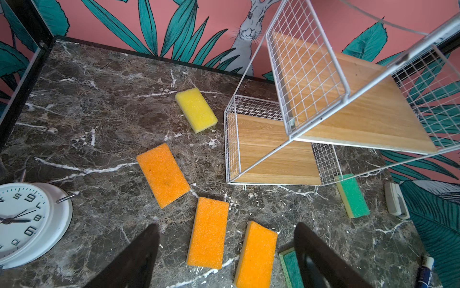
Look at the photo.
Say how far the tool tip is from the orange sponge @ (x=166, y=181).
Options: 515 mm | 280 mm
280 mm
How far are the fingers' ends from the clock?
Options: 1856 mm | 582 mm | 326 mm | 1039 mm
326 mm
